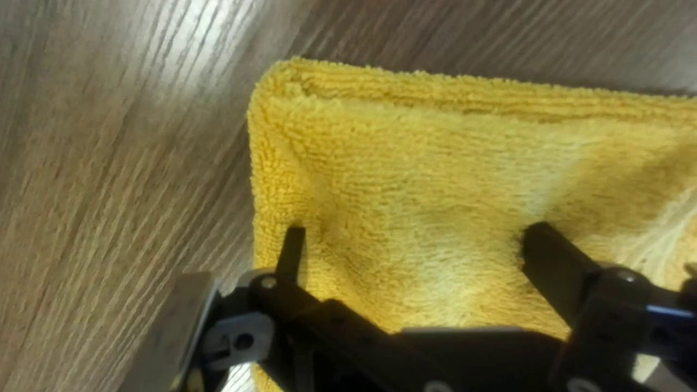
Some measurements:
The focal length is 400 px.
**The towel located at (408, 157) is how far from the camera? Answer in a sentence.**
The camera is 14.4 cm from the towel located at (408, 157).

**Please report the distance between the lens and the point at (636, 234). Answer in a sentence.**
The camera is 15.2 cm from the point at (636, 234).

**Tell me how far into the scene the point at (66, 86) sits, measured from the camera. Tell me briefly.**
About 16.0 cm from the camera.

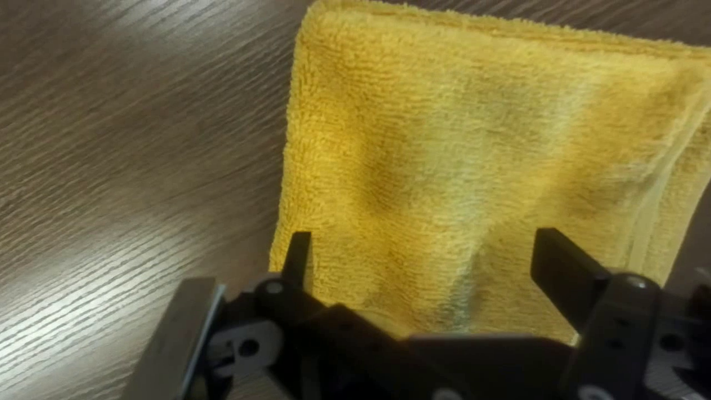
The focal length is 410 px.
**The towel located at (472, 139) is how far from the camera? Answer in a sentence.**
The camera is 17.0 cm from the towel located at (472, 139).

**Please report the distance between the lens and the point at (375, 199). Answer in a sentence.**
The camera is 18.5 cm from the point at (375, 199).

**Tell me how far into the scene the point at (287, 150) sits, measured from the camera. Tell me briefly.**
About 18.0 cm from the camera.

